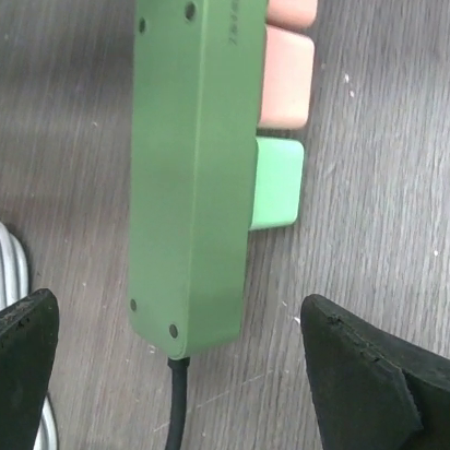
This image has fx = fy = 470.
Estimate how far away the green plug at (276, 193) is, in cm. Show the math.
True span ≈ 3.9 cm
Edge pixels: (274, 228), (281, 138)
Span in pixels = √((281 - 274)² + (228 - 138)²) = 90 px
Depth = focal length × true span / span in pixels = 470 × 3.9 / 90 = 20.4 cm
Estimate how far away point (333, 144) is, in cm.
24.7
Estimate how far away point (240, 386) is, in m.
0.247
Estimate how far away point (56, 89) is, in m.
0.333
